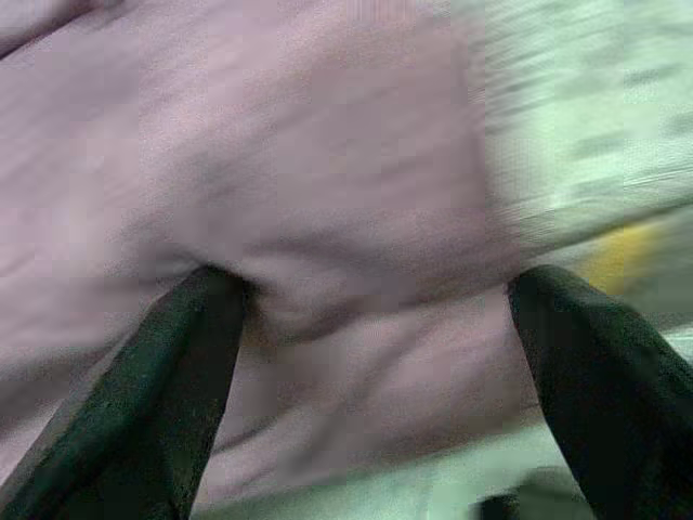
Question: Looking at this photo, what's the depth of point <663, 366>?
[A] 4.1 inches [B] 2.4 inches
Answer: B

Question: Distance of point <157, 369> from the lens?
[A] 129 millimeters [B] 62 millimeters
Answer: B

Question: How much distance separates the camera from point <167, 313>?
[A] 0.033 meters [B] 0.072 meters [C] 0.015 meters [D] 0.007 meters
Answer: B

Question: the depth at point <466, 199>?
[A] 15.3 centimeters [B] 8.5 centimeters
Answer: B

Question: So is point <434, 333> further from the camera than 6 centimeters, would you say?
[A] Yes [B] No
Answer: A

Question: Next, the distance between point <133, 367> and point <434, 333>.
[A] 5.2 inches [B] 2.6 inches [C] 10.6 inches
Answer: B

